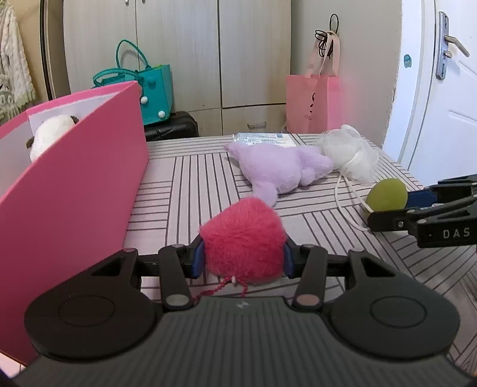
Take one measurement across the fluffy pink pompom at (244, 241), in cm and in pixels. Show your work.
Real size ≈ 5.4 cm
Opposite edges: (237, 202), (252, 282)
Size in the image = √((252 - 237)² + (282 - 202)²) = 81 px
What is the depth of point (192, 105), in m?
0.95
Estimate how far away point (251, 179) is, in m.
0.22
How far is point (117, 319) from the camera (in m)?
0.04
